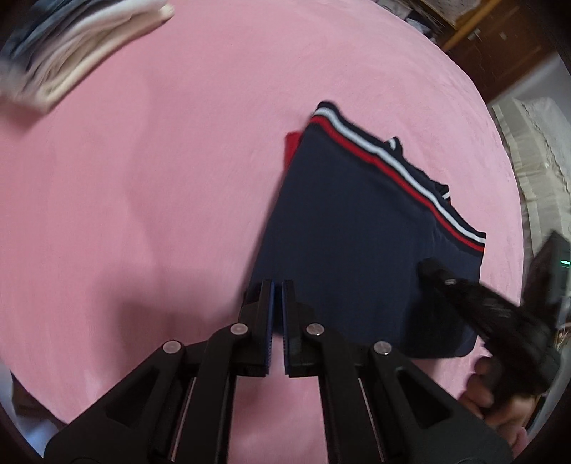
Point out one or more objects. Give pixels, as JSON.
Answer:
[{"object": "pink bed cover", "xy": [143, 214]}, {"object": "folded navy garment", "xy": [357, 228]}]

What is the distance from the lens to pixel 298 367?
6.3 centimetres

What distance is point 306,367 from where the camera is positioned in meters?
0.064
